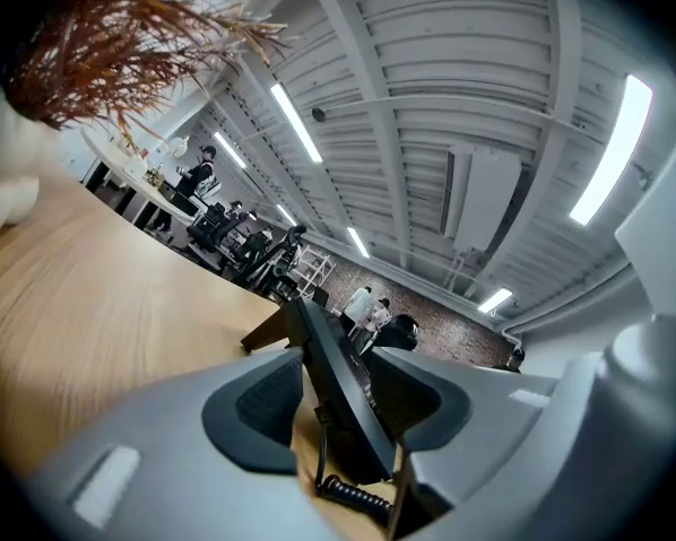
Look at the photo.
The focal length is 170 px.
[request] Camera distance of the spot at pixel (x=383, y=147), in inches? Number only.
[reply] 69.5
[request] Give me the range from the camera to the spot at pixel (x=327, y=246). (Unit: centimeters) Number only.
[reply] 540.0
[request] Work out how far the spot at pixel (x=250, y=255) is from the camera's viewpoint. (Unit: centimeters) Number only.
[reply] 356.9
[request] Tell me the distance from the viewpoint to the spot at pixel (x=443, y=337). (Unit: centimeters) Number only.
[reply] 349.9
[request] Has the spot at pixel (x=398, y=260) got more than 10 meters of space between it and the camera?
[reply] nope
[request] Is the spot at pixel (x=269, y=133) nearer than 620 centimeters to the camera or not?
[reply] yep
